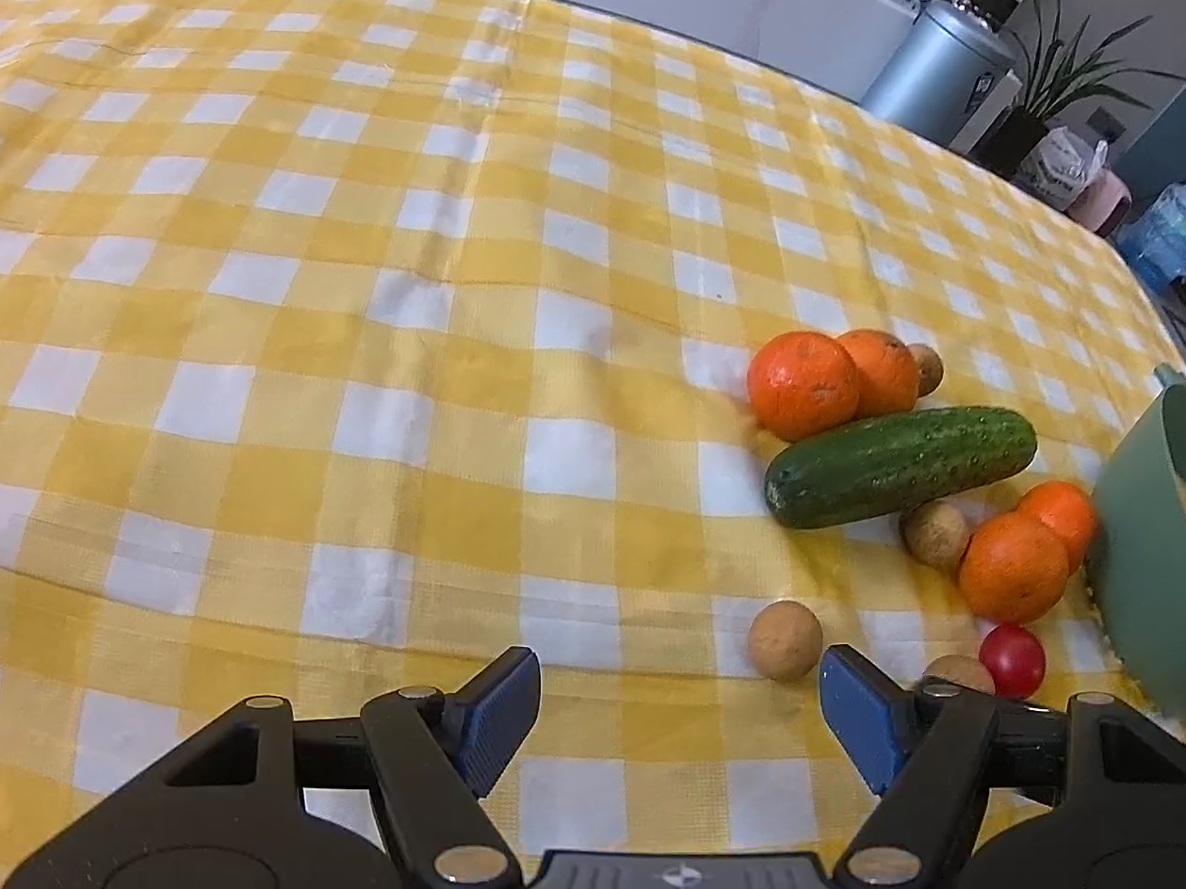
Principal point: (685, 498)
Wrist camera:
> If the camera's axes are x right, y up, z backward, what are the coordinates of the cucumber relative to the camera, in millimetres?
(79, 11, -247)
